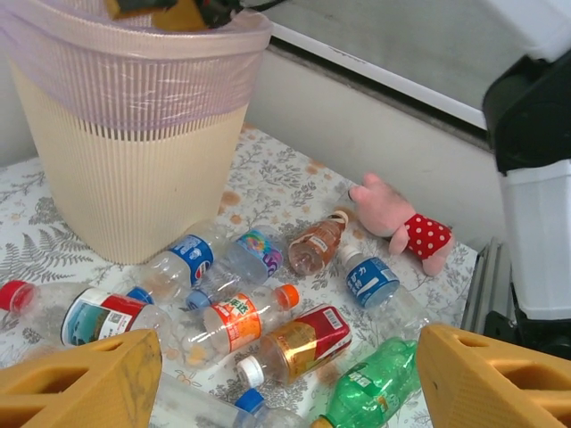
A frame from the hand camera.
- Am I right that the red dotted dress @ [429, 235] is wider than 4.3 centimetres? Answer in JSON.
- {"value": true}
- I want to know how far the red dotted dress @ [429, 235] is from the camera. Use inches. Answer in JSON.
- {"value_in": 23.0}
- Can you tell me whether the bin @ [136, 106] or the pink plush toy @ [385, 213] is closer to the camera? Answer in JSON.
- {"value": "bin"}
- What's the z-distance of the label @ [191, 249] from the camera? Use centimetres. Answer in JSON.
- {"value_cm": 44.1}
